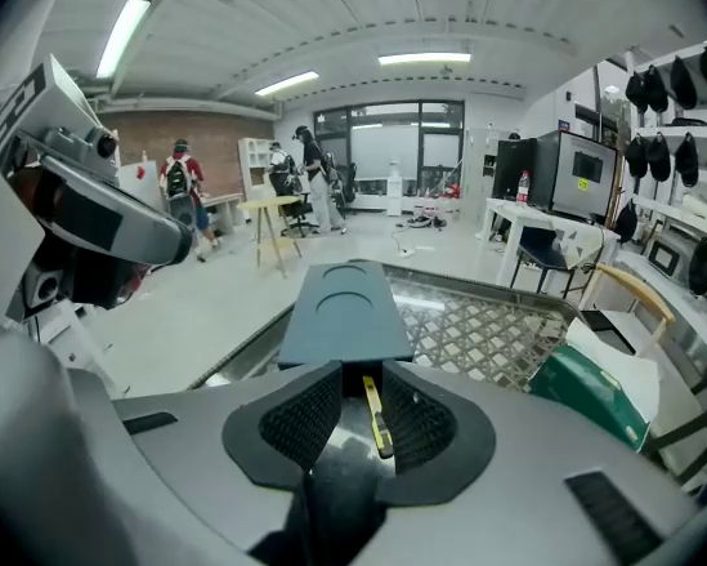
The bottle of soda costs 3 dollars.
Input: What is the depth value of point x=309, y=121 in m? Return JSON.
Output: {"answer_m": 3.70}
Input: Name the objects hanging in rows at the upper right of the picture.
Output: Black caps
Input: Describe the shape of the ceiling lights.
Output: Long and rectangular
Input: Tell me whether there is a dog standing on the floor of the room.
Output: No, there is no dog on the floor.
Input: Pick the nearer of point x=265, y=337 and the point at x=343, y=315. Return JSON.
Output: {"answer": "point at x=343, y=315"}
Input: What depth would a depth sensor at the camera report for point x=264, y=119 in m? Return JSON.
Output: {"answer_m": 3.61}
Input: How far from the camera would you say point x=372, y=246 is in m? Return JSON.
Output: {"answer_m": 2.44}
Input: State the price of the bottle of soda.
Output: 3 dollars
